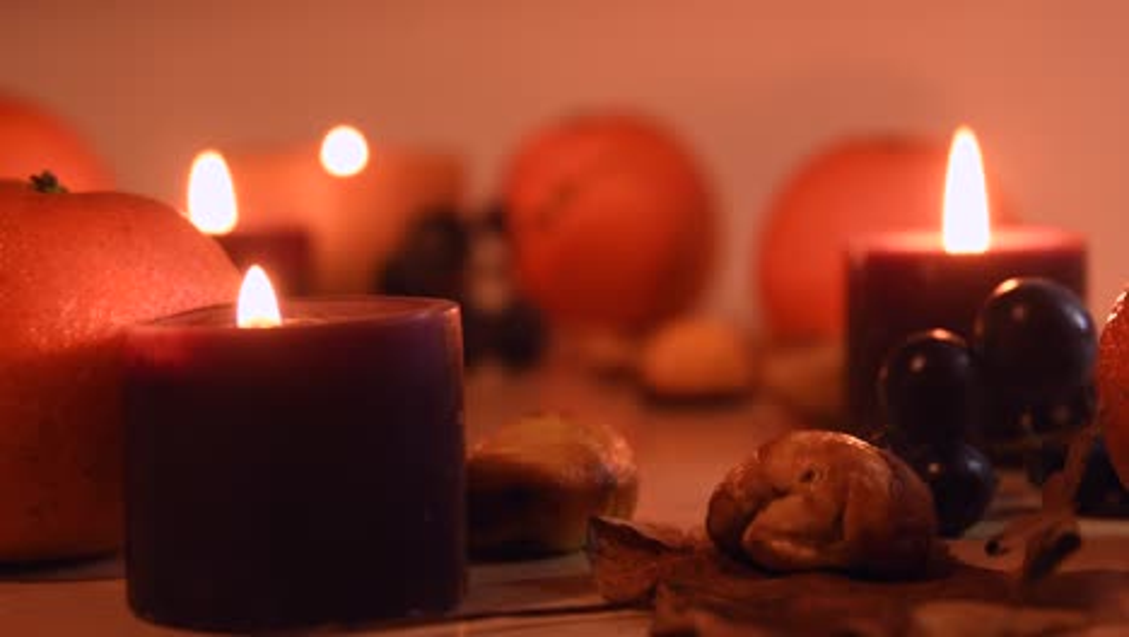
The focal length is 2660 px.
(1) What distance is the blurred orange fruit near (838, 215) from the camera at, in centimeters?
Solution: 70.3 cm
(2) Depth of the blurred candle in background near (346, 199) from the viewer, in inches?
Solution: 29.0 in
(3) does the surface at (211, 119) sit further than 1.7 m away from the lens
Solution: No
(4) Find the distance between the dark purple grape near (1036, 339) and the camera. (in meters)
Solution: 0.480 m
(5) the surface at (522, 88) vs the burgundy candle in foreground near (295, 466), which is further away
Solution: The surface at (522, 88)
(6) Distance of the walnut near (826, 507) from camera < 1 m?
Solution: Yes
